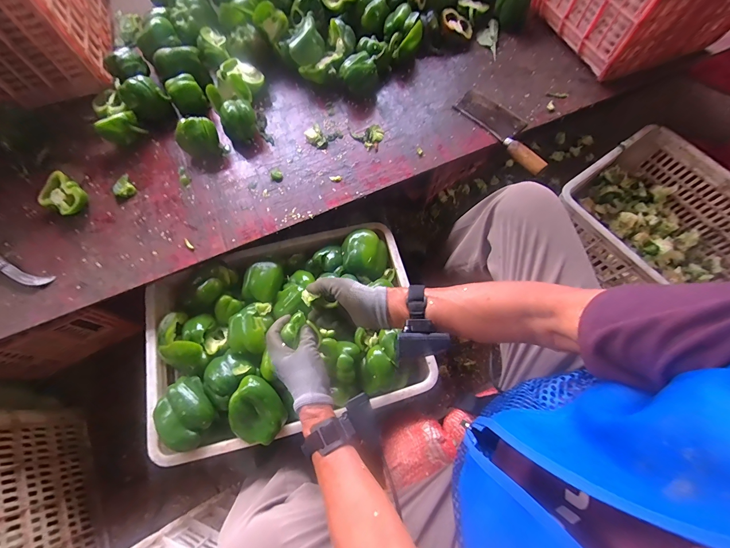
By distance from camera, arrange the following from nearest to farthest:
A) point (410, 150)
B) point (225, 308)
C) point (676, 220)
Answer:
1. point (225, 308)
2. point (410, 150)
3. point (676, 220)

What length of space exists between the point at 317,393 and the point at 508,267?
367mm

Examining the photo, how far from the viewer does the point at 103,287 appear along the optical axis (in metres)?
0.586

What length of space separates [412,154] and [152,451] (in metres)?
0.737

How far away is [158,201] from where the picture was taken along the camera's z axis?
2.152ft

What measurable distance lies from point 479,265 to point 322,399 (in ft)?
1.315

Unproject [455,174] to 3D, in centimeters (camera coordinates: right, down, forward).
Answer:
(28.7, -31.5, 101.5)

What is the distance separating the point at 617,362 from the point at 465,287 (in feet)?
0.599

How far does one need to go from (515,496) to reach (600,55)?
3.044 feet

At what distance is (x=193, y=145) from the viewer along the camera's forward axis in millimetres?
671

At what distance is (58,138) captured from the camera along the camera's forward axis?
745 mm

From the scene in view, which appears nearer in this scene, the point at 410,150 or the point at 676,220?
the point at 410,150

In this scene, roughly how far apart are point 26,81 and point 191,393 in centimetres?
78.0

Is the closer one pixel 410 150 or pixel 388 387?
pixel 388 387

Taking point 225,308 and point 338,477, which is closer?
point 338,477

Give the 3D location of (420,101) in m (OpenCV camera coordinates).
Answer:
(0.132, -0.405, 0.757)

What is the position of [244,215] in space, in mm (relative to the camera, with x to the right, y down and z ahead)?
(-240, -116, 641)

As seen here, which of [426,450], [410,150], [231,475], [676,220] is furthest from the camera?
[676,220]

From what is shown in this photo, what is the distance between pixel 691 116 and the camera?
1.084m

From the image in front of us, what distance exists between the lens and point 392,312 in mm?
446

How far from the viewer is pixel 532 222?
51.8 centimetres

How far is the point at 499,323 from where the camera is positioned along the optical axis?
406 mm

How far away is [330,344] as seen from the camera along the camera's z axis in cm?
58.1
